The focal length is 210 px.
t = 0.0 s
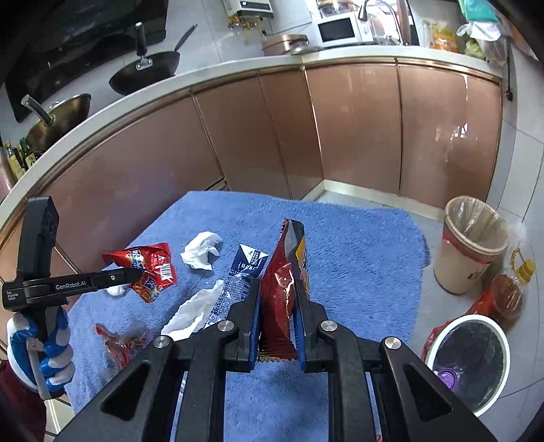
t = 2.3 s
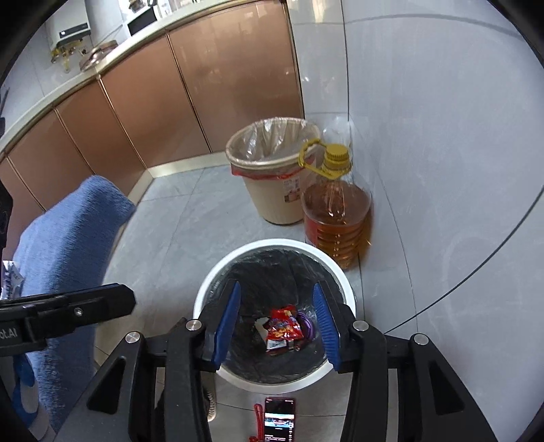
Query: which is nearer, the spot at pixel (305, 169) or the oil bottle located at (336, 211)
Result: the oil bottle located at (336, 211)
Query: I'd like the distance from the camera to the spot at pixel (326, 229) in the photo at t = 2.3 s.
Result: around 433 millimeters
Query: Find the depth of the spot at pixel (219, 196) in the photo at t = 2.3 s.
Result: around 859 millimeters
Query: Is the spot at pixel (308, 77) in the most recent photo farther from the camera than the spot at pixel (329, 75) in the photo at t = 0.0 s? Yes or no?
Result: no
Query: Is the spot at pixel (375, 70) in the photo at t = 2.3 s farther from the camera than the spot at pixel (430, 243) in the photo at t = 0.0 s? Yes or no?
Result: no
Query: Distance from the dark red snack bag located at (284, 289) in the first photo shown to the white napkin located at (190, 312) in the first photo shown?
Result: around 157 millimeters
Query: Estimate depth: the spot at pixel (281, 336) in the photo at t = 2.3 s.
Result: around 402 millimeters
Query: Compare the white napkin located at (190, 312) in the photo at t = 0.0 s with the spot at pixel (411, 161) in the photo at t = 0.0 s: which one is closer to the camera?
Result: the white napkin located at (190, 312) in the photo at t = 0.0 s
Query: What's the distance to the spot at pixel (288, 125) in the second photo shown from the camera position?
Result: around 617 millimeters
